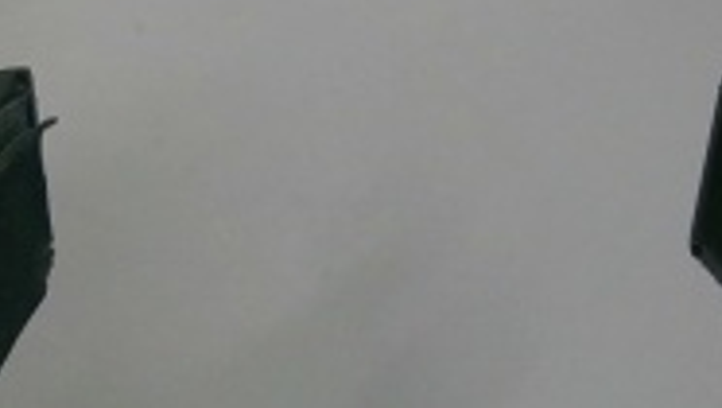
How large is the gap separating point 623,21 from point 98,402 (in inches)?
7.50

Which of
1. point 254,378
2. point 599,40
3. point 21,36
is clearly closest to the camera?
point 254,378

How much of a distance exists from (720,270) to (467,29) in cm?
16.7

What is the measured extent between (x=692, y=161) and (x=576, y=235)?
46 millimetres

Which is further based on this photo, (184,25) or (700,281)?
(184,25)

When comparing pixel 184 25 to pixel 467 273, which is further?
pixel 184 25

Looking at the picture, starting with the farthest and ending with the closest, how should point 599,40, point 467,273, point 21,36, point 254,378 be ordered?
point 599,40
point 21,36
point 467,273
point 254,378

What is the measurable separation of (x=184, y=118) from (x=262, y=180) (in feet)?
0.094

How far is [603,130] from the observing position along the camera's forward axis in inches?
9.35

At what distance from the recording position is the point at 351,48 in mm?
244

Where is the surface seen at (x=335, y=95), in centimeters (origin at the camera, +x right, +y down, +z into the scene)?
(-0.7, -3.0, 23.3)

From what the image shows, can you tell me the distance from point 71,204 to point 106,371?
4.5cm

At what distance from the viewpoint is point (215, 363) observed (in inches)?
7.24

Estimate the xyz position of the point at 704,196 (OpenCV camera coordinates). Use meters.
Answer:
(0.040, -0.001, 0.100)

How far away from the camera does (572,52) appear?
0.835 ft

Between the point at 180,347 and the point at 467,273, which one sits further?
the point at 467,273

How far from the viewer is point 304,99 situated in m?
0.231

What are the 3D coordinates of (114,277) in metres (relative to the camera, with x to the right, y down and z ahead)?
(-0.057, 0.017, 0.192)

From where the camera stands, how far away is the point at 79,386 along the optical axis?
0.177 meters

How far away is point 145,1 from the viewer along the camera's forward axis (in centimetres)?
24.5

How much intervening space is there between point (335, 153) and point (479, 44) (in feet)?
0.204

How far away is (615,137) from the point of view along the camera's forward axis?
0.777 feet

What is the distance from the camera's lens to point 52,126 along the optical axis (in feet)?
0.700
